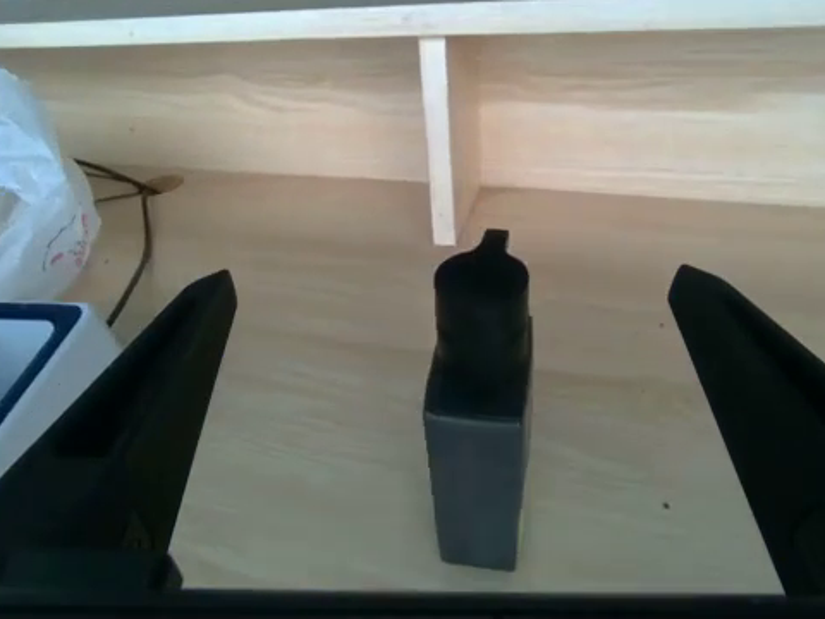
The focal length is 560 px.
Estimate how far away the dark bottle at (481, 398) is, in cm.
18.3
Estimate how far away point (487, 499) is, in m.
0.211
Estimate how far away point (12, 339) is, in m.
0.310
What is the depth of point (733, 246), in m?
0.394
